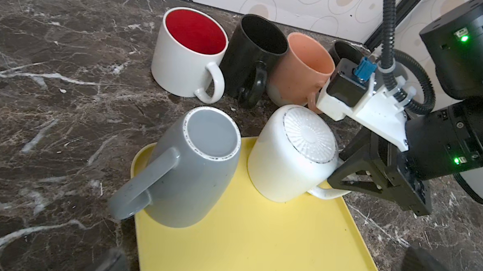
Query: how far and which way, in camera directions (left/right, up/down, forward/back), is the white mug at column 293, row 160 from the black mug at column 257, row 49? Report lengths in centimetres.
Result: 4.0 centimeters right, 12.7 centimeters down, 7.2 centimeters back
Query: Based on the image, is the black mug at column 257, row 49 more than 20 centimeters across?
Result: no
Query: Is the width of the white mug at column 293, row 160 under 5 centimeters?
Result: no
